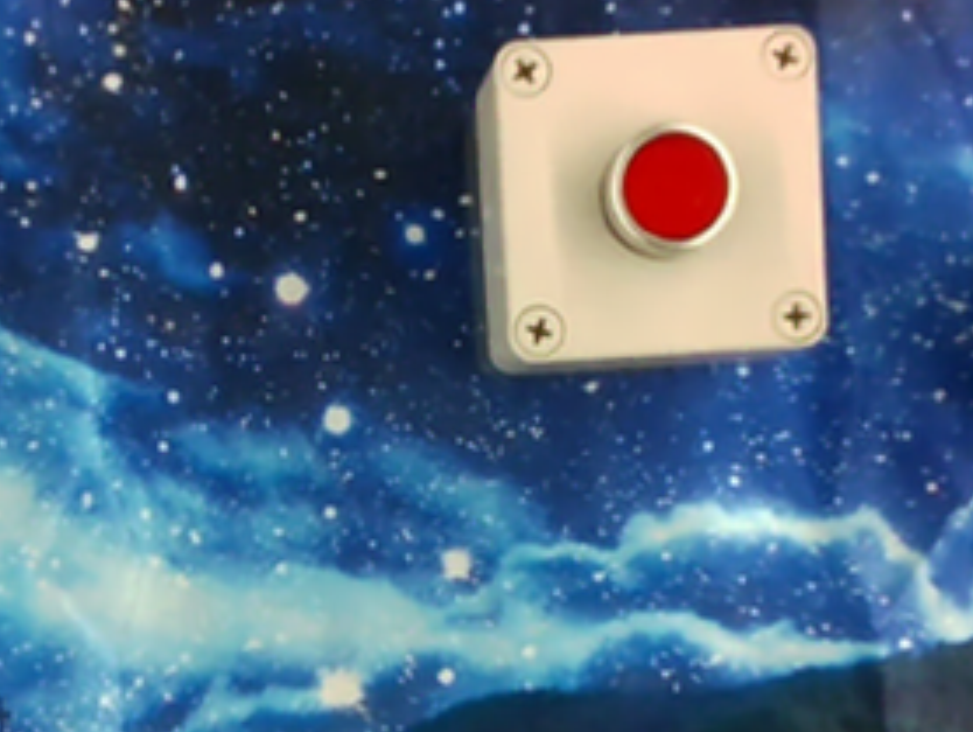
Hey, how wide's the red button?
2.7 cm

